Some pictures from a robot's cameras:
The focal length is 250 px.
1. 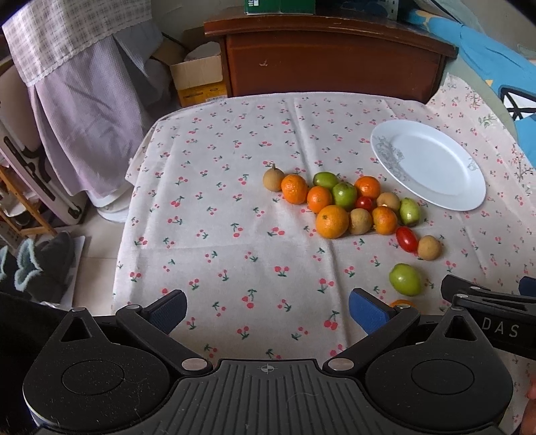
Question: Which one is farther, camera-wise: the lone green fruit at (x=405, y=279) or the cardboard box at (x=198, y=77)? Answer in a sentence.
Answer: The cardboard box is further away.

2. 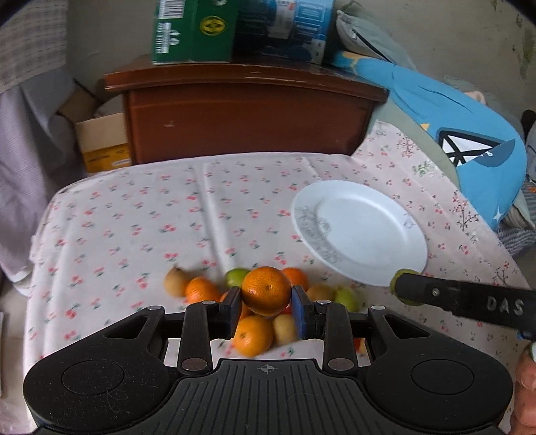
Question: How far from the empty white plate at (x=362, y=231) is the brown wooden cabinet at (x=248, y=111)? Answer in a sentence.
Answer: I get 25.9cm.

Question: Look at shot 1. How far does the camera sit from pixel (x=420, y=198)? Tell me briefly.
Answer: 28.6cm or so.

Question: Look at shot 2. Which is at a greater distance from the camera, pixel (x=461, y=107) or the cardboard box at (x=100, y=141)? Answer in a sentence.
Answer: The cardboard box at (x=100, y=141) is deeper.

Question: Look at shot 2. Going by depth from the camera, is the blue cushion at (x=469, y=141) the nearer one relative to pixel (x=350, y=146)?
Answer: Yes.

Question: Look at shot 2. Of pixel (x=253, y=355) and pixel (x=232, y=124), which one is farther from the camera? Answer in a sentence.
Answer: The more distant is pixel (x=232, y=124).

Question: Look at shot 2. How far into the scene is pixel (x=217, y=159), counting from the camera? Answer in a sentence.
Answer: It's about 40.8cm away.

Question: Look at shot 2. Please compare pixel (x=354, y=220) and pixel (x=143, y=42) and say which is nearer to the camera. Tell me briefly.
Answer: Pixel (x=354, y=220), I think.

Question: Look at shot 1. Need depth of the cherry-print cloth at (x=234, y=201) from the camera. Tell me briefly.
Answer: About 29.2cm from the camera.

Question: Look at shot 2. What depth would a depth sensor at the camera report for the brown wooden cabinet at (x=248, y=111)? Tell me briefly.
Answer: About 37.4cm from the camera.

